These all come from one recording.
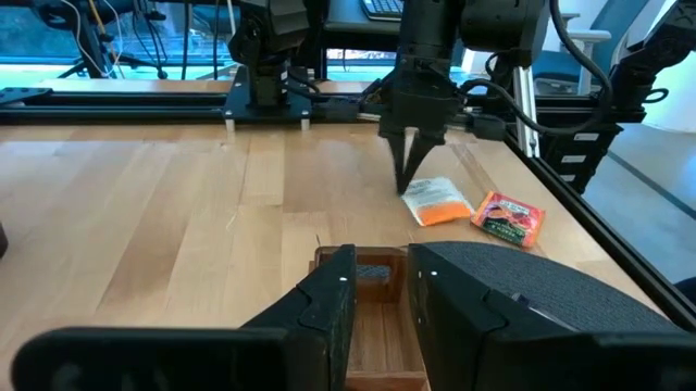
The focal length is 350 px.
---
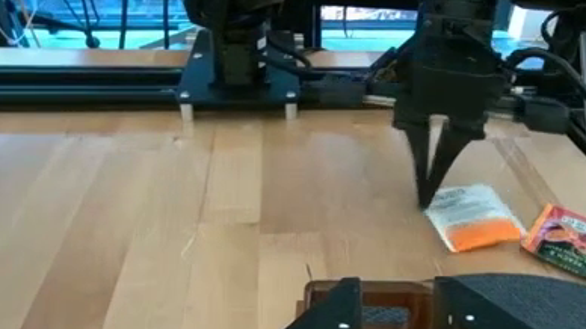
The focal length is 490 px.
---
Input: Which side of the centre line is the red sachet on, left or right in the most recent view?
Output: right
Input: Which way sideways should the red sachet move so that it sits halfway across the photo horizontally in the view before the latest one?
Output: left
